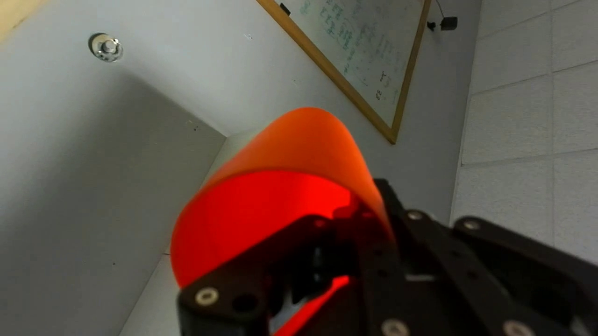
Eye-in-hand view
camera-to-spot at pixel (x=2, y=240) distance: 45.6 centimeters
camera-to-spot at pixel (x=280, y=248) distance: 10.5 centimeters
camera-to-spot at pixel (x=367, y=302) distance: 7.6 centimeters
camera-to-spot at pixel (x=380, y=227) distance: 11.8 centimeters
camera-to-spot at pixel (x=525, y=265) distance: 10.3 centimeters
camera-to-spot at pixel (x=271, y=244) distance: 10.7 centimeters
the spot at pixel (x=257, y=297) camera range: 8.7 centimeters
